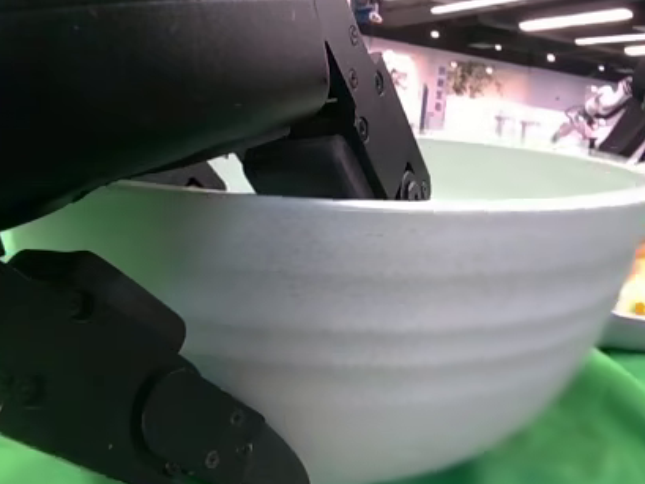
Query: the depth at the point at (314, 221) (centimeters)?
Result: 11.6 cm.
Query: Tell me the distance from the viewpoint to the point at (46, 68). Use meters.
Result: 0.070 m.
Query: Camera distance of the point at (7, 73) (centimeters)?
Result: 6.7 cm.
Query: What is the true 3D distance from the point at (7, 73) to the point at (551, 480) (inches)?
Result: 7.7 in.
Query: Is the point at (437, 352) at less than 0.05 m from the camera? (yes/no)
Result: No.
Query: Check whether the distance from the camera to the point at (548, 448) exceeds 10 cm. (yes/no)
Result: Yes.
